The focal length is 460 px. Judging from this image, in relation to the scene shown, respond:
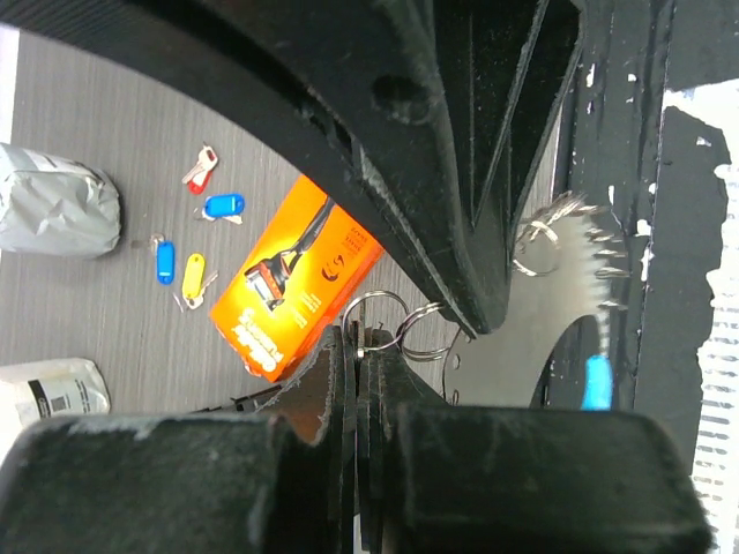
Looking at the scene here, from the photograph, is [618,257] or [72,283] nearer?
[618,257]

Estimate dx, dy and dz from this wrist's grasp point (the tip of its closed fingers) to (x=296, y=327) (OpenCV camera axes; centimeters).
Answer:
(-6.5, 2.5, 26.6)

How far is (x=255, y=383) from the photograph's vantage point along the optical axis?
457 millimetres

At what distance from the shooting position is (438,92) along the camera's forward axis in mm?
62

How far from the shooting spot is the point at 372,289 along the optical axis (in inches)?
16.29

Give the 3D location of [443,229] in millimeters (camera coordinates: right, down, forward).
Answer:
(14, -10, 89)

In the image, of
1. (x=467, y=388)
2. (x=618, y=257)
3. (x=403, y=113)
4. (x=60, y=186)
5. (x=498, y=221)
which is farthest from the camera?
(x=60, y=186)

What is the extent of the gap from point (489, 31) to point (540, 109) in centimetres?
2.7

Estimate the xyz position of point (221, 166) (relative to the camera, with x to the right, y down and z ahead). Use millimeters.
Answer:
(-158, -120, 479)

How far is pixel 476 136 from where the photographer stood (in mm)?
95

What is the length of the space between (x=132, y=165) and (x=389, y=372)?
53.4cm

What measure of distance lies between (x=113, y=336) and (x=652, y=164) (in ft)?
1.879

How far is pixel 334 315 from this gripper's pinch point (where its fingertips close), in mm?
275

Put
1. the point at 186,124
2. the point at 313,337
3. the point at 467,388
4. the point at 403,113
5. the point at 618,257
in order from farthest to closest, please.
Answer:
1. the point at 186,124
2. the point at 313,337
3. the point at 467,388
4. the point at 618,257
5. the point at 403,113

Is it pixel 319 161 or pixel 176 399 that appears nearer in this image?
pixel 319 161

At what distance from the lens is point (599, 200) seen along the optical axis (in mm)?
345

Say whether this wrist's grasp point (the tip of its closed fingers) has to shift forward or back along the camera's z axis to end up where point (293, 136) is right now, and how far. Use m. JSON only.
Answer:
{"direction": "back", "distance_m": 0.070}

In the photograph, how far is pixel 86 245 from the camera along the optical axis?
1.600ft

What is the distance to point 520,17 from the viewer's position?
0.280 ft

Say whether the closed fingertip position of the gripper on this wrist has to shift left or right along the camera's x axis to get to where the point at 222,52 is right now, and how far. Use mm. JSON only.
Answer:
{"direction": "left", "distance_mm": 16}

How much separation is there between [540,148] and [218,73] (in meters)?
0.078

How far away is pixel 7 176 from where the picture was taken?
1.394ft

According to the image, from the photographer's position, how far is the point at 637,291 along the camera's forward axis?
0.334 meters

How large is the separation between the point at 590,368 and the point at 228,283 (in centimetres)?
34.8

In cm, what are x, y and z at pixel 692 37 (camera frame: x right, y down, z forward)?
(23.1, -17.4, 32.2)

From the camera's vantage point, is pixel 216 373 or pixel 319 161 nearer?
pixel 319 161

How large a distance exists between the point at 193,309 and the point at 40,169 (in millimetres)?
201
